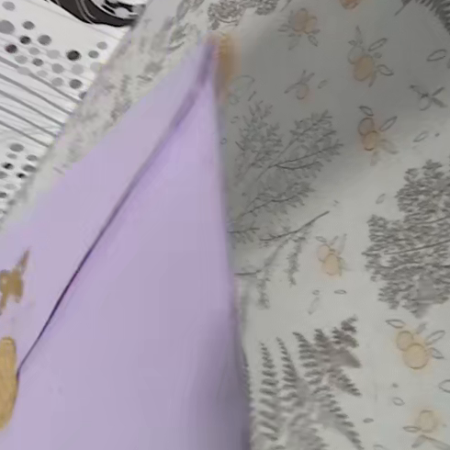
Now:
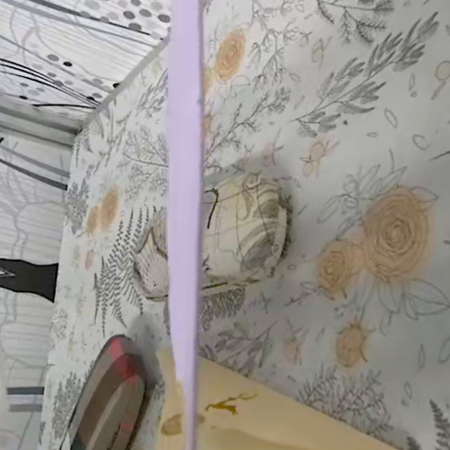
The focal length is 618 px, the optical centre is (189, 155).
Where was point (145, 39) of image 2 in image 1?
out of view
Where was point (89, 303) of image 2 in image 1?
out of view
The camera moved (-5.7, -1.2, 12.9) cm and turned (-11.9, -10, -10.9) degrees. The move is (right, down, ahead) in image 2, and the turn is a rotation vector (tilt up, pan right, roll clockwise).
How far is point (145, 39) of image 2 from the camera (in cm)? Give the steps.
In image 1: out of view, so can't triangulate
Depth by eye ≈ 64.9 cm
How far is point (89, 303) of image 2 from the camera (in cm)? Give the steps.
In image 1: out of view, so can't triangulate
Depth by eye ≈ 59.9 cm
